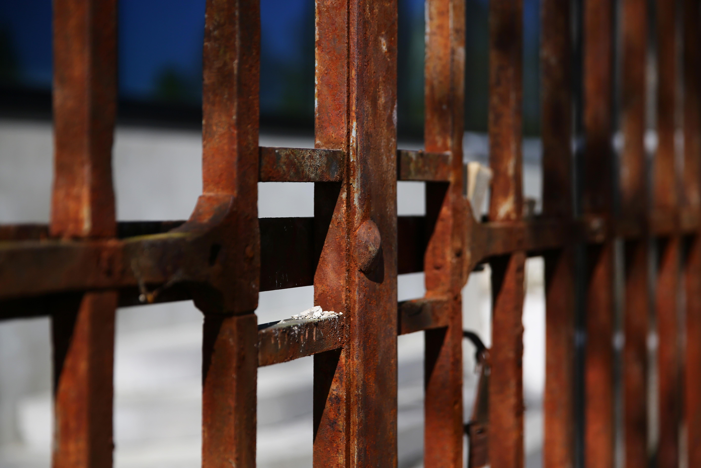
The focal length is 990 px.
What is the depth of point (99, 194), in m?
0.386
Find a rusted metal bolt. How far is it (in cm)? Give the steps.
Location: (366, 245)
Edges: (362, 271), (371, 220)
Size in the image = √((371 − 362)² + (271 − 220)²) = 52 px
True size ≈ 2.6 cm
Distance = focal length × true size ÷ size in the image = 990 × 2.6 ÷ 52 = 49.5 cm
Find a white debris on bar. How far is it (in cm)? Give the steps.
Location: (316, 313)
Edges: (292, 316), (342, 312)
Size in the image = √((342 − 292)² + (316 − 312)²) = 50 px
True size ≈ 2.5 cm
Distance = focal length × true size ÷ size in the image = 990 × 2.5 ÷ 50 = 49.5 cm
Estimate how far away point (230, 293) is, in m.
0.433
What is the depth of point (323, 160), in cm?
47.8
